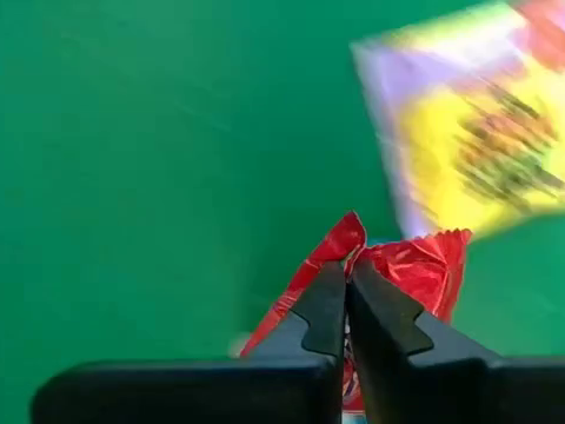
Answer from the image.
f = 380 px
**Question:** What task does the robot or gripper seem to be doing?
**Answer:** Picking up a red packet

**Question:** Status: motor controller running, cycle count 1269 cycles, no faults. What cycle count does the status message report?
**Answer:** The status message reports a count of 1269 cycles.

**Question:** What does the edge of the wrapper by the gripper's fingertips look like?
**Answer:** Crimped and jagged

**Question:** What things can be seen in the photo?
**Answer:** Two packets, a black gripper, green surface

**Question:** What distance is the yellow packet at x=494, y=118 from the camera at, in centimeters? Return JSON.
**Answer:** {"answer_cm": 13.6}

